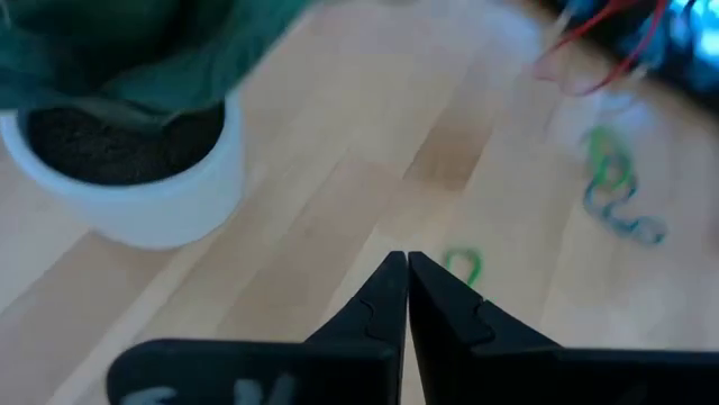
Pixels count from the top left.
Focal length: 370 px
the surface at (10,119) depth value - 15.3 cm
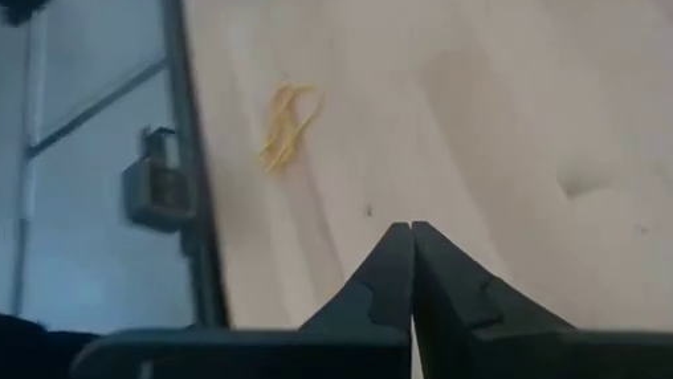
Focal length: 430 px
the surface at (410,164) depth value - 28.2 cm
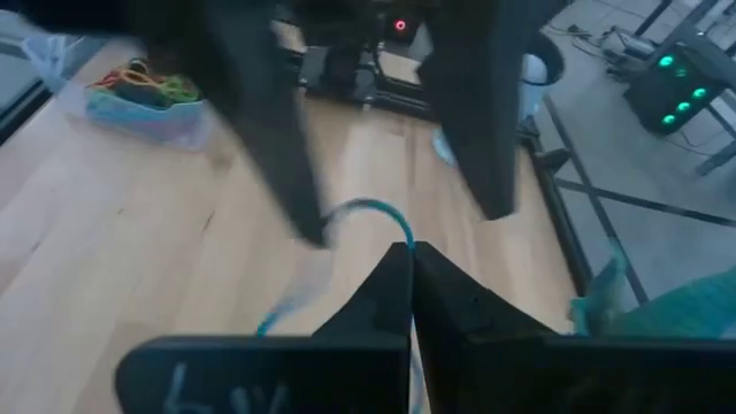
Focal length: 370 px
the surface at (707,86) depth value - 242.3 cm
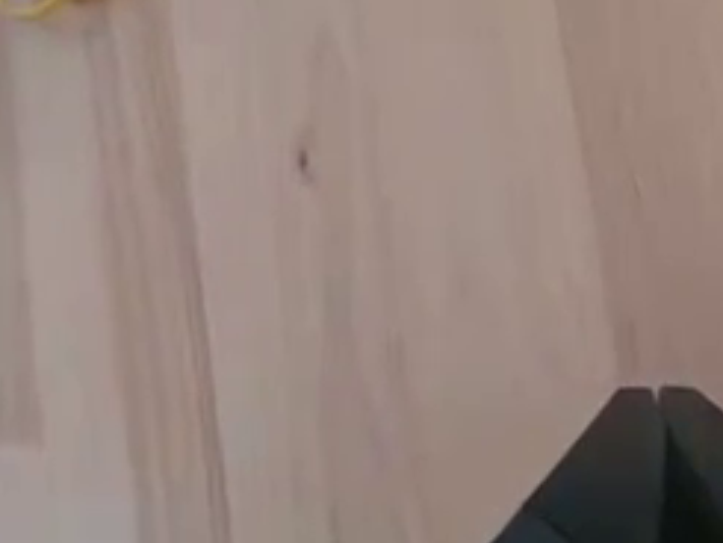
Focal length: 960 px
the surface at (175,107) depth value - 24.6 cm
